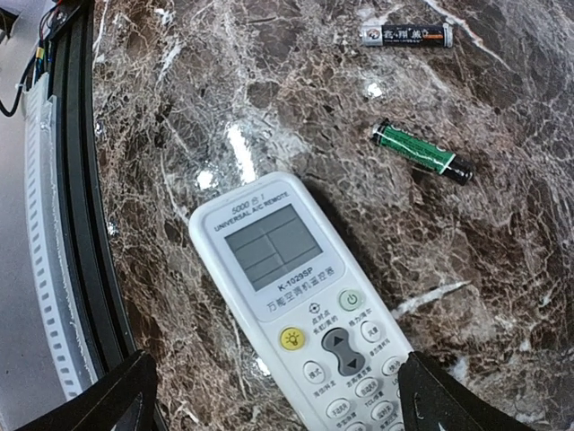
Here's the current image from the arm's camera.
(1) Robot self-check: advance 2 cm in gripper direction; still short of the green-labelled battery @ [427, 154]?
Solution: yes
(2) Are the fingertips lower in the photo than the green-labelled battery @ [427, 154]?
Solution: yes
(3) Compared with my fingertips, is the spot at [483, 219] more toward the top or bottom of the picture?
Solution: top
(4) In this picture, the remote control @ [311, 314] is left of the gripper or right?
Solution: right
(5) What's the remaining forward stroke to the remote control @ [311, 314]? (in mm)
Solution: 14 mm
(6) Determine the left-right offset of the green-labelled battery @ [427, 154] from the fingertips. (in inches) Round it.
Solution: 2 in to the right
